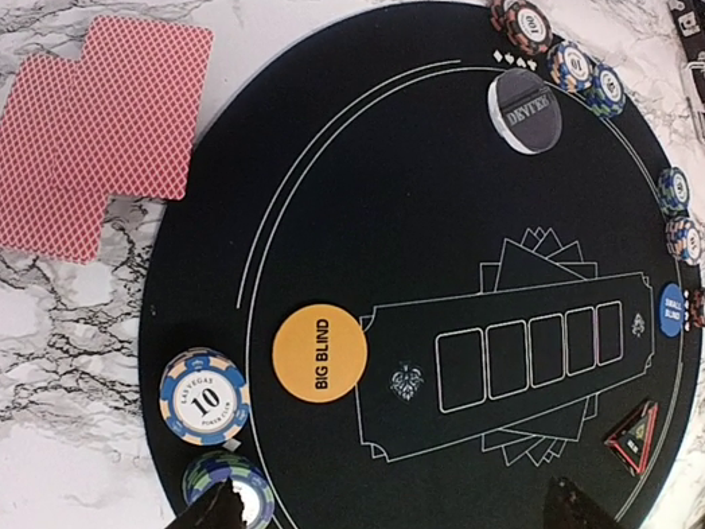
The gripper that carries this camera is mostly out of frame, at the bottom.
fingertip-to-orange BIG BLIND button lateral offset: Left: 34 mm.
up-down alignment to the red-backed card @ (31, 216), tool frame: Up: 45 mm.
lateral gap from the gripper to the red-backed card @ (31, 216): Left: 154 mm.
distance from camera to the red-backed card @ (31, 216): 153 mm.
